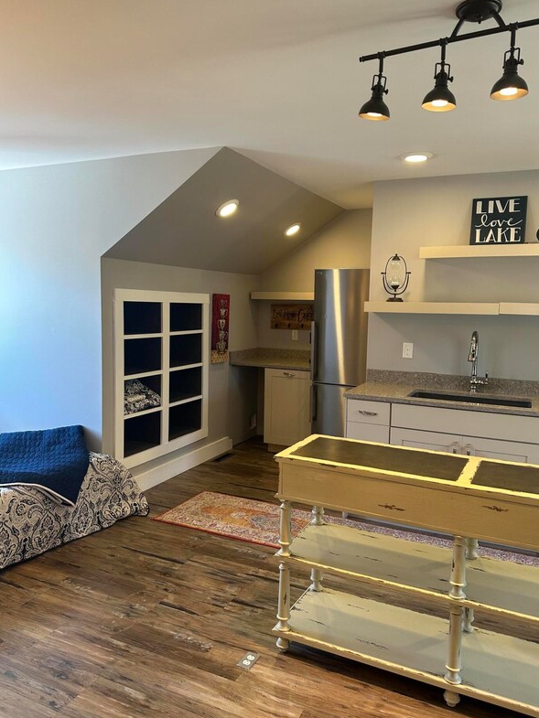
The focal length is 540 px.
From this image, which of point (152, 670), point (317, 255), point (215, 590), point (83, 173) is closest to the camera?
point (152, 670)

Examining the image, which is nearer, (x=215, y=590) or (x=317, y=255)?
(x=215, y=590)

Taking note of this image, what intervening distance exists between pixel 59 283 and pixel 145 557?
80.5 inches

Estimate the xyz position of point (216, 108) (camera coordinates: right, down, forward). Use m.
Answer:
(-0.26, -1.22, 2.59)

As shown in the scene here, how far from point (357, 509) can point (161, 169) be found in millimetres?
2541

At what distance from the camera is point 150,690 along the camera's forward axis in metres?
2.08

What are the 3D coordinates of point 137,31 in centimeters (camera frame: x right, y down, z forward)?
(-45, -112, 183)

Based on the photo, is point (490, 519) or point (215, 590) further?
point (215, 590)

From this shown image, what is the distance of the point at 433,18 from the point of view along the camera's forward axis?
1710 mm

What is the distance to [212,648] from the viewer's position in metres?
2.33

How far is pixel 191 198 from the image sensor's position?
3.66 m

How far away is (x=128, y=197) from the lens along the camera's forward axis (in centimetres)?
362

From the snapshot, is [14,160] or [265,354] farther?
[265,354]

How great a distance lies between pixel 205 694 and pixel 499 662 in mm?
1154

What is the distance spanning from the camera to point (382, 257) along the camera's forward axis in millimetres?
4083

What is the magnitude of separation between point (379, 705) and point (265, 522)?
168 centimetres

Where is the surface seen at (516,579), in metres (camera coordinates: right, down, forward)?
(1.01, 0.90, 2.19)

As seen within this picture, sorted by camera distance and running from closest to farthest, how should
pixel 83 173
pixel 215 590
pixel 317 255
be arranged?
pixel 215 590 → pixel 83 173 → pixel 317 255

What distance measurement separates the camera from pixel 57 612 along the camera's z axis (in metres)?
2.60

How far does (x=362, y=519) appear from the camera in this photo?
3.75m

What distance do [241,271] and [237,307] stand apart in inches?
14.5

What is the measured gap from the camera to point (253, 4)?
1.64m

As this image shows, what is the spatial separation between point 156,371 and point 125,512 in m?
1.11
